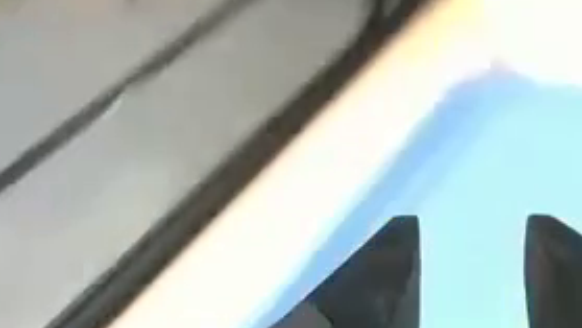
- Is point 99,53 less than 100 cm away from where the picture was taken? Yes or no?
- No
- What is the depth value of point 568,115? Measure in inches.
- Approximately 20.9 in
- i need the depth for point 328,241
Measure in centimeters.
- Approximately 45.6 cm
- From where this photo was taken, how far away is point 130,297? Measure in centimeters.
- Approximately 47.8 cm
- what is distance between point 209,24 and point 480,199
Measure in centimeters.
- Approximately 194.2 cm
